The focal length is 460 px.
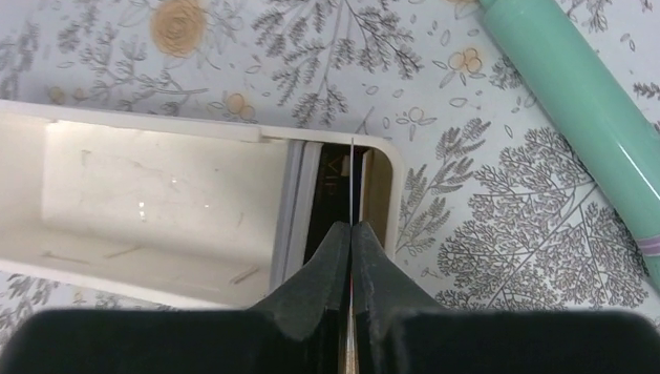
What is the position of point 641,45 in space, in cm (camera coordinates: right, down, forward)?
(15.9, -7.2, 21.9)

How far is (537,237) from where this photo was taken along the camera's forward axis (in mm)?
242

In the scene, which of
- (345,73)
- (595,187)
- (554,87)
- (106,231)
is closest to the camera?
(554,87)

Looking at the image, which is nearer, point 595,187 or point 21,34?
point 595,187

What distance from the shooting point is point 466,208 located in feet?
0.824

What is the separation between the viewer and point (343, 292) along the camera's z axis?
0.289 feet

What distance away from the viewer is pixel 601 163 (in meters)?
0.206

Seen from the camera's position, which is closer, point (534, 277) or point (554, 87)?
point (554, 87)

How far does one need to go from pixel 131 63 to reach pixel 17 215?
12.8 centimetres

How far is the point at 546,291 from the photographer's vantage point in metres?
0.242

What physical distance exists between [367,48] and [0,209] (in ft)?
0.843

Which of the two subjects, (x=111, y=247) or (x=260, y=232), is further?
(x=111, y=247)

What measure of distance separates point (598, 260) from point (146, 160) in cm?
27.8

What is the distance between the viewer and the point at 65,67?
322 millimetres

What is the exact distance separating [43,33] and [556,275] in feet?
1.216

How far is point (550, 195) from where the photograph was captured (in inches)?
9.36

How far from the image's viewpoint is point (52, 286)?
0.340 meters

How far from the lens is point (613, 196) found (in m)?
0.208

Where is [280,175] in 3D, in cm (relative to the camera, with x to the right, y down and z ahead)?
(-2.9, -0.7, 27.7)

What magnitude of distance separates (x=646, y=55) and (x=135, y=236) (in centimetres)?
32.2

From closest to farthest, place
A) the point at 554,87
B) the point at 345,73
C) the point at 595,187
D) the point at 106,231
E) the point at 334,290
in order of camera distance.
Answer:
the point at 334,290 → the point at 554,87 → the point at 595,187 → the point at 345,73 → the point at 106,231

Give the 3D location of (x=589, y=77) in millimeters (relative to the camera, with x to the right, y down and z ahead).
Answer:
(121, -51, 202)
